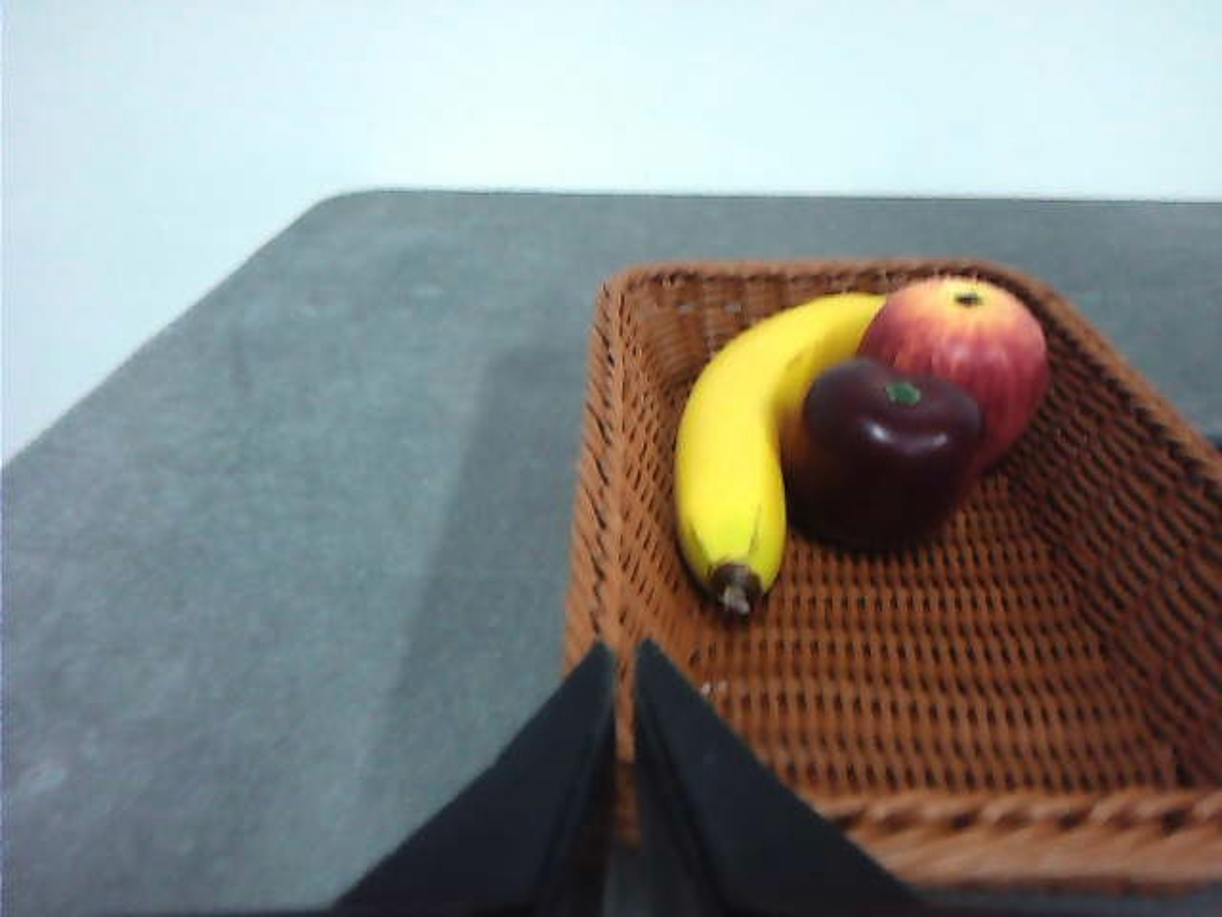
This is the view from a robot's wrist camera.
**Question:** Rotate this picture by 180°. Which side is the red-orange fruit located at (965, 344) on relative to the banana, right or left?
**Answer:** left

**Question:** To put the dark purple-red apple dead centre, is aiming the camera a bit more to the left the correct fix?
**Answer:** no

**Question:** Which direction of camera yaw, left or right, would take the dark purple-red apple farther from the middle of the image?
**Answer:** left

